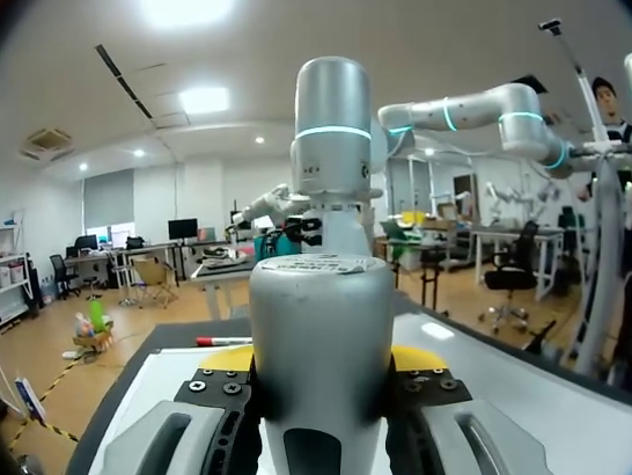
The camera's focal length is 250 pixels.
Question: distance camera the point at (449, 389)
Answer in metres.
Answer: 0.060 m, roughly.

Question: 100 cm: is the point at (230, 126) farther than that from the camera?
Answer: yes

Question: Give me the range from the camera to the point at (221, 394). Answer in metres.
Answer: About 0.063 m.

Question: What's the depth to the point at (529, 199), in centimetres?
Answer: It's 231.9 cm away.

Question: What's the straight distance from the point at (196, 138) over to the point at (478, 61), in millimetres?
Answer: Roughly 4166 mm in a straight line.

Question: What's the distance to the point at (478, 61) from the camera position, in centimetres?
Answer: Roughly 166.6 cm from the viewpoint.

